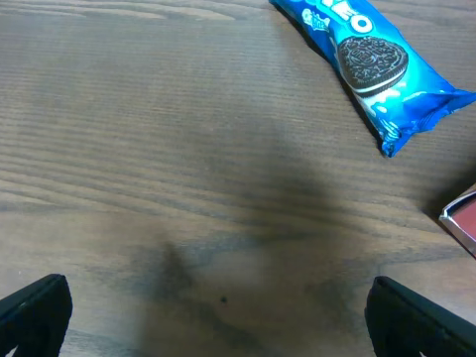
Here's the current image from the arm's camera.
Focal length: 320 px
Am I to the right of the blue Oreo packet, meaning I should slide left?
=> No
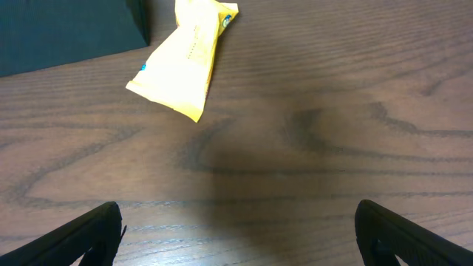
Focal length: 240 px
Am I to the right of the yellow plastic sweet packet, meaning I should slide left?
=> Yes
